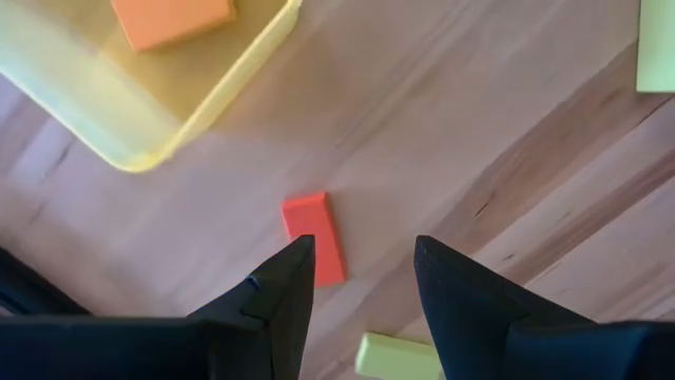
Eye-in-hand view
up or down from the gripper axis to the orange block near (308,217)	down
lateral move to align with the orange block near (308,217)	3.1 cm left
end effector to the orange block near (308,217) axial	10.8 cm
